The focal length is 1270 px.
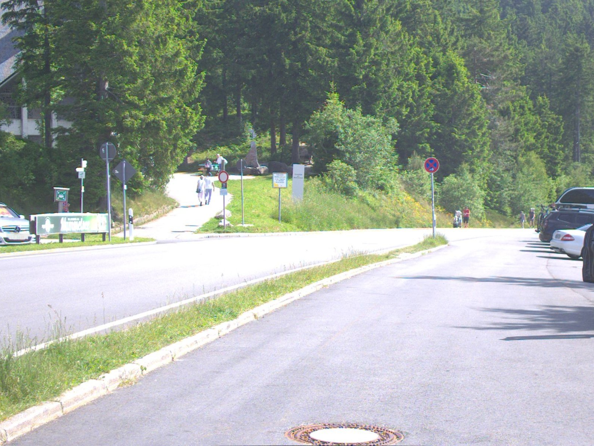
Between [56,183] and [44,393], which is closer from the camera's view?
[44,393]

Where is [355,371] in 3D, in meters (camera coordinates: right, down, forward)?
(0.52, 1.30, 11.27)

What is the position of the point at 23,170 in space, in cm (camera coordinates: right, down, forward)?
(-1289, -248, 6014)

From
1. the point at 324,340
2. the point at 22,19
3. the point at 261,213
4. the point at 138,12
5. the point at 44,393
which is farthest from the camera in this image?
the point at 22,19

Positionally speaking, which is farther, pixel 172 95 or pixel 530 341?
pixel 172 95

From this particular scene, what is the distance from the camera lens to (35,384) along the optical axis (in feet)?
28.9

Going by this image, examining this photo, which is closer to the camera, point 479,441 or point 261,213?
point 479,441

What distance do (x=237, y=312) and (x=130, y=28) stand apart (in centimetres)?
4353

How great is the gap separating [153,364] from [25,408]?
8.27 ft

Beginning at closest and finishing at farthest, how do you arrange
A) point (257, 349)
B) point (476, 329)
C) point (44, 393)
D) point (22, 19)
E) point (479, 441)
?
point (479, 441)
point (44, 393)
point (257, 349)
point (476, 329)
point (22, 19)

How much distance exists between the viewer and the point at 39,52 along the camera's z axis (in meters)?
71.4

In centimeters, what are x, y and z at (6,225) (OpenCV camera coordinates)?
(-828, 8, 3632)

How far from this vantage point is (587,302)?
19470mm

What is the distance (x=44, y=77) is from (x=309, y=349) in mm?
60488

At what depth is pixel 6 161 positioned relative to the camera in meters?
59.6

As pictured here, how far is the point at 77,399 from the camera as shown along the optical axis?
8999 millimetres

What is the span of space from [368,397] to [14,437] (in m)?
3.08

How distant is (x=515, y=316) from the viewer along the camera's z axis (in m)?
16.7

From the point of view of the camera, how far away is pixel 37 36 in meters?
70.6

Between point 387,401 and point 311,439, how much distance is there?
144 cm

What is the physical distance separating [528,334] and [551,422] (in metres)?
5.81

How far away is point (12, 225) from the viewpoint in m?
36.3

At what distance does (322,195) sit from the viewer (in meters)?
79.5
